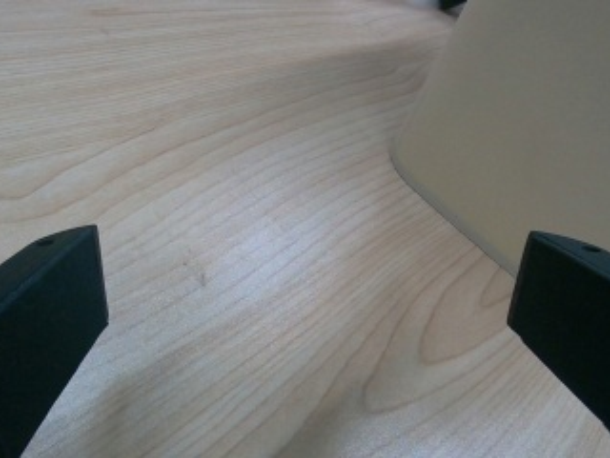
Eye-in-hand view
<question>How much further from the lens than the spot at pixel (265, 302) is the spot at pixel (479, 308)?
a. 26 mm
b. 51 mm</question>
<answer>a</answer>
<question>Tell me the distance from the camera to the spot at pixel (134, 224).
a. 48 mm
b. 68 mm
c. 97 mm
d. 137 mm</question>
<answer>d</answer>
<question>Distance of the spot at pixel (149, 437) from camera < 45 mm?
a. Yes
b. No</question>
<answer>b</answer>
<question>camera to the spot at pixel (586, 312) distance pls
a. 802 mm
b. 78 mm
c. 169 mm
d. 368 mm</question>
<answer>b</answer>
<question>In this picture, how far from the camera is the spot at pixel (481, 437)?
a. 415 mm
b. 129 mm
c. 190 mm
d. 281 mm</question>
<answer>b</answer>
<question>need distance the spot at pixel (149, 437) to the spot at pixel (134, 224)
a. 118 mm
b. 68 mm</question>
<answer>b</answer>
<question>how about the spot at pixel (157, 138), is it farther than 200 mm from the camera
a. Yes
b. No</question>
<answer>b</answer>
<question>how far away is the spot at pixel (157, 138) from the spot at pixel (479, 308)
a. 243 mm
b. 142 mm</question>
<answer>b</answer>
